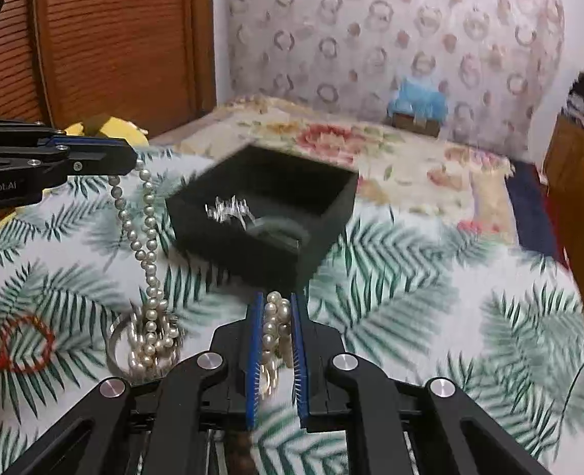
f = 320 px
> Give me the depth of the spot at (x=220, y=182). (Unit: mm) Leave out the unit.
309
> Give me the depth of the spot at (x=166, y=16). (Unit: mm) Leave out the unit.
957
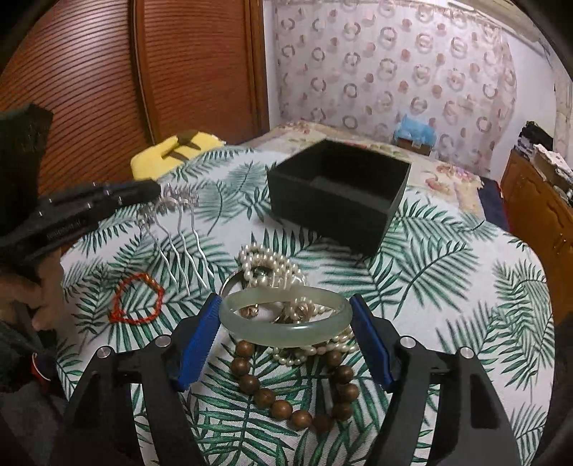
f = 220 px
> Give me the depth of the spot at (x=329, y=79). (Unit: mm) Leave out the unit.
1614
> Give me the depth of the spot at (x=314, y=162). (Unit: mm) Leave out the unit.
285
